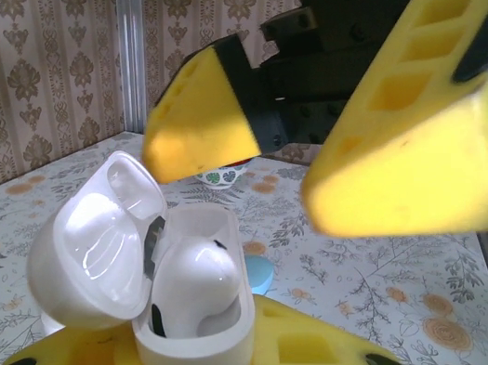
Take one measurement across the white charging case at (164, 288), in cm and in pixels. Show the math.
Physical size: about 3.8 cm
Opposite edges: (52, 216), (252, 346)
Size in pixels = sqrt((252 - 52)^2 + (346 - 216)^2) = 239 px
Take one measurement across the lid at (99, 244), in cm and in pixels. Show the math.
Physical size: about 2.1 cm
Opposite edges: (61, 208), (149, 292)
Size in pixels = sqrt((149 - 61)^2 + (292 - 208)^2) = 122 px
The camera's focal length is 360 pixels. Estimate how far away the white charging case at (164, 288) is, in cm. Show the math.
Distance = focal length * physical size / size in pixels = 360 * 3.8 / 239 = 5.7 cm
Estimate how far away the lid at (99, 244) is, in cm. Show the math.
Distance = focal length * physical size / size in pixels = 360 * 2.1 / 122 = 6.2 cm
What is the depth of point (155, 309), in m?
0.060
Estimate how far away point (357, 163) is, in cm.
7.0
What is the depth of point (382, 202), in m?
0.073
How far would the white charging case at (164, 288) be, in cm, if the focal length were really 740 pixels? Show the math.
Distance = focal length * physical size / size in pixels = 740 * 3.8 / 239 = 11.8 cm
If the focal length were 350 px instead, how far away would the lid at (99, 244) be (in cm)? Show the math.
Distance = focal length * physical size / size in pixels = 350 * 2.1 / 122 = 6.0 cm
